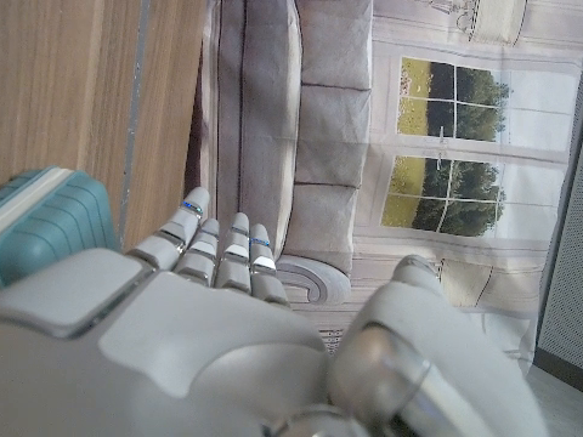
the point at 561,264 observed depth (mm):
1189
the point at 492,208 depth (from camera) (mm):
620
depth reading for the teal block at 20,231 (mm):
124
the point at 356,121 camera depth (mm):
570
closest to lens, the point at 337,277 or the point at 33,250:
point at 33,250
